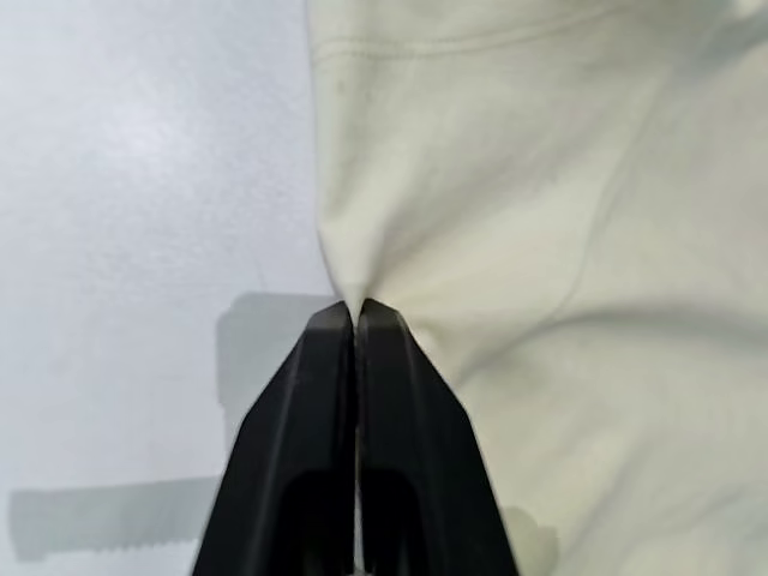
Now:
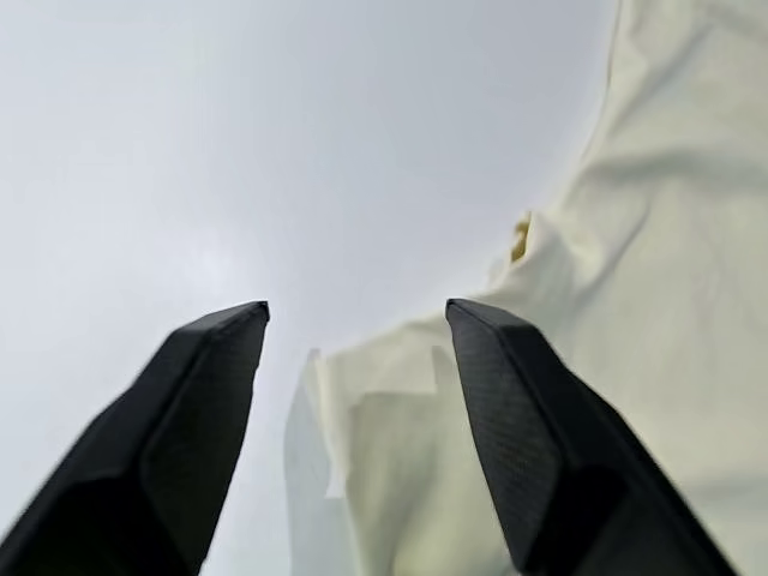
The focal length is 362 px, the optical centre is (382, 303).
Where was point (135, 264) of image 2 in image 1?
out of view
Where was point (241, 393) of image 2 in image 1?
on the gripper
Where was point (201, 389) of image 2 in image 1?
on the gripper
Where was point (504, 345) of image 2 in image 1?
on the gripper
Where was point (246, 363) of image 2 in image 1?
on the gripper
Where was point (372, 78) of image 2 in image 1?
out of view
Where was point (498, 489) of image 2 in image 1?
on the gripper
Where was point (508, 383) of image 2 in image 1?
on the gripper
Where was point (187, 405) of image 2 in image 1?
on the gripper
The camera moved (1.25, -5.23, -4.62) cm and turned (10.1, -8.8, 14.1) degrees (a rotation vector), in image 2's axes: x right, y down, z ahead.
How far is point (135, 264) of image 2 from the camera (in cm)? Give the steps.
Same point in image 1: out of view, so can't triangulate
Depth ≈ 14.6 cm
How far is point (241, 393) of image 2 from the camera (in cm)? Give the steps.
Same point in image 1: it moves with the camera, so can't triangulate
Depth ≈ 8.2 cm
